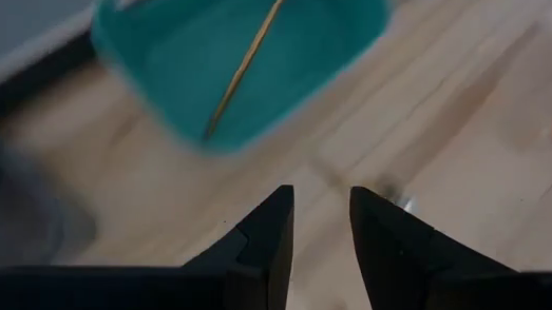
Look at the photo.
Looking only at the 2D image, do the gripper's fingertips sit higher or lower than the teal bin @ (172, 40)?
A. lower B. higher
A
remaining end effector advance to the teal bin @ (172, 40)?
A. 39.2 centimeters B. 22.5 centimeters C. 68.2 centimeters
B
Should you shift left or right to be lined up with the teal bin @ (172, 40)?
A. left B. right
A
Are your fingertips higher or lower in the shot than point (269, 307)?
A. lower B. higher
B
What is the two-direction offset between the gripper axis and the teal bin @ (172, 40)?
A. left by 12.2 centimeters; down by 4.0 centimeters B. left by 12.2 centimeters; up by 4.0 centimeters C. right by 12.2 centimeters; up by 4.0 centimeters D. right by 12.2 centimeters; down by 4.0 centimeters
B
